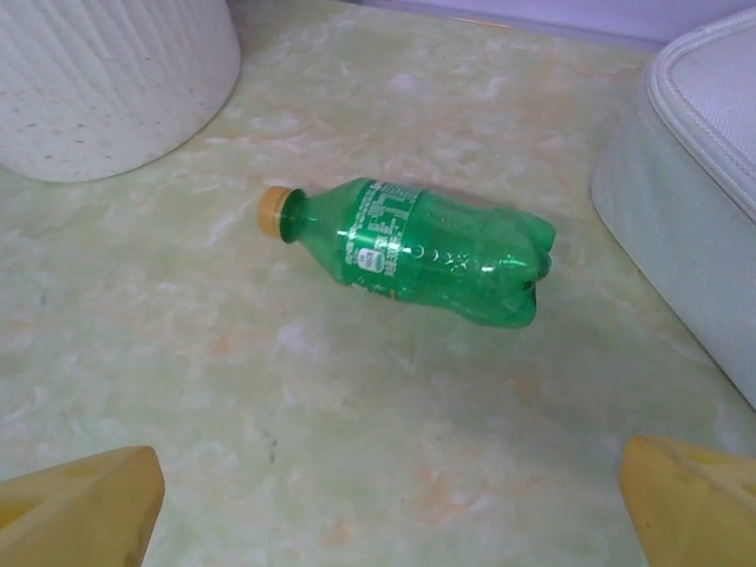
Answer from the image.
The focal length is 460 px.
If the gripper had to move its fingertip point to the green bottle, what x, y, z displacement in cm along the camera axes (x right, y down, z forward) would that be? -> 1.4, -5.5, 12.7
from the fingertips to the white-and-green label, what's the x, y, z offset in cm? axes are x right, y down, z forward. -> 0.0, -7.5, 13.5
